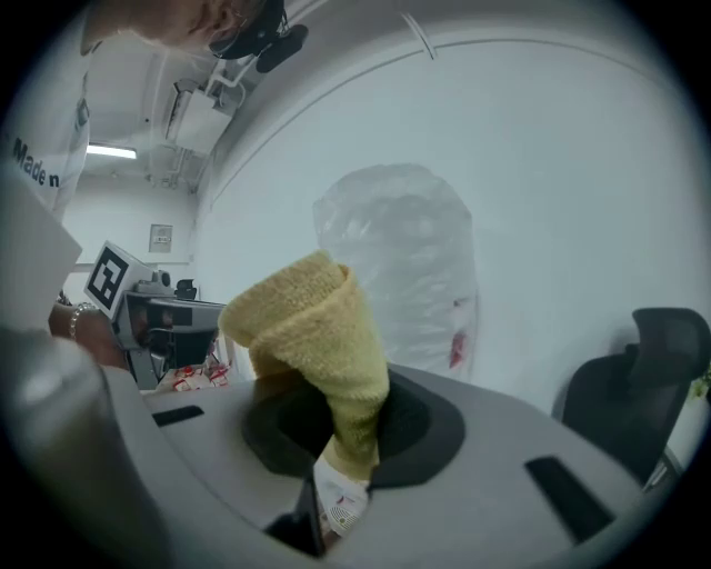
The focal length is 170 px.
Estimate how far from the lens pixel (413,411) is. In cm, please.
5.0
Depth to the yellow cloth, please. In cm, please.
5.3
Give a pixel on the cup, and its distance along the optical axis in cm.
cup not visible
